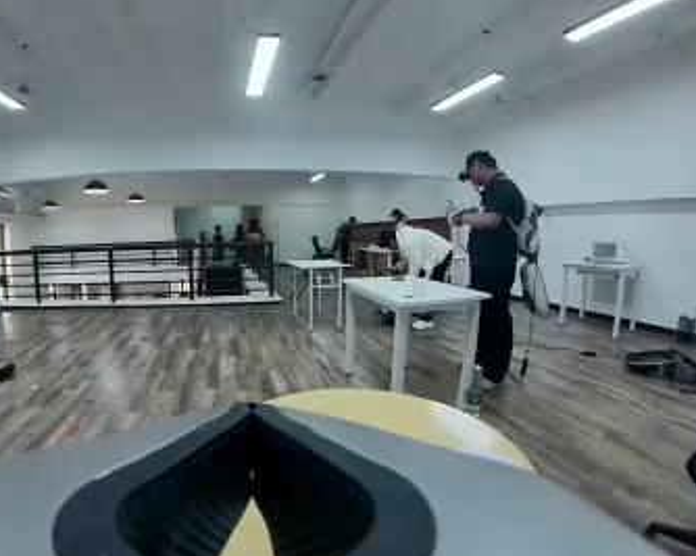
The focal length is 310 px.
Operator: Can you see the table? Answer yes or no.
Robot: yes
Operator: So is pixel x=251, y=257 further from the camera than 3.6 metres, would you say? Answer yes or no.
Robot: yes
